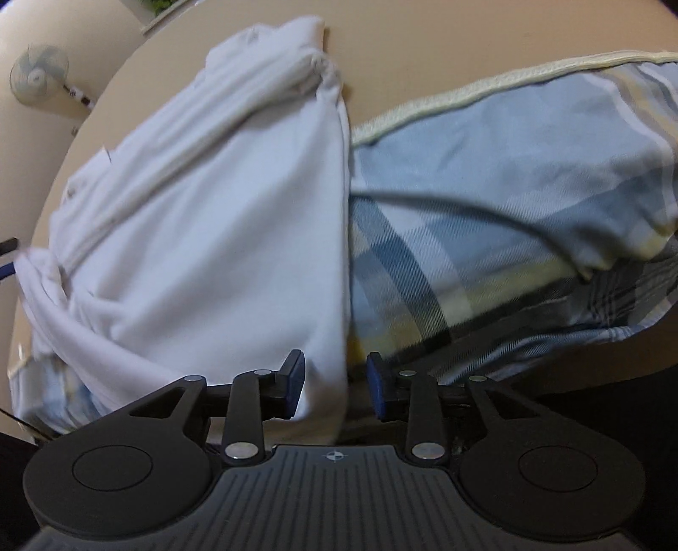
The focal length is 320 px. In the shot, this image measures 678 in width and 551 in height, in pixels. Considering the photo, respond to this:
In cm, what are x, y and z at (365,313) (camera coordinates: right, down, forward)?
(1.2, 1.3, 15.5)

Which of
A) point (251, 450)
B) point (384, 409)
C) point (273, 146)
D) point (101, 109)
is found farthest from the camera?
point (101, 109)

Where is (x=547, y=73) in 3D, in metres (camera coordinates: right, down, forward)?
(0.141, -0.145, 0.145)

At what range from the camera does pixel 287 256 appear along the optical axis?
0.177 m

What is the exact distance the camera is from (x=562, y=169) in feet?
0.416

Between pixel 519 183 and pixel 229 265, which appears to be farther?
pixel 229 265

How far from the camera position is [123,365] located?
152 mm

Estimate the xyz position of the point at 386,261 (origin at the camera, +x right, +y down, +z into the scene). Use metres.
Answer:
(0.022, -0.012, 0.155)

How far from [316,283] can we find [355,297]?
0.86 inches

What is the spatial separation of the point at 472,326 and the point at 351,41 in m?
0.287

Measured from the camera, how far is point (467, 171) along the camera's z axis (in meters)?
0.147

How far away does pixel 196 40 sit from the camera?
50.7cm

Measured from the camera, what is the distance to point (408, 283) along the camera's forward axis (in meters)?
0.148

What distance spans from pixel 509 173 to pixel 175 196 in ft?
0.798

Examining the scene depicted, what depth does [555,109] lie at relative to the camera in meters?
0.138

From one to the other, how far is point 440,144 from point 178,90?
1.441 feet

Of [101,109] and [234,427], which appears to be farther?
[101,109]

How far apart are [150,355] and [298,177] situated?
5.75 inches

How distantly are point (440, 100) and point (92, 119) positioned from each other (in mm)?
1101

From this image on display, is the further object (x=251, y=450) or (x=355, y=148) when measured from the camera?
(x=355, y=148)

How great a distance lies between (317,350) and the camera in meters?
0.137

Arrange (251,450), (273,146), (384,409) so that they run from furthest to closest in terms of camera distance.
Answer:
1. (273,146)
2. (384,409)
3. (251,450)

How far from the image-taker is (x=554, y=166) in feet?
0.423
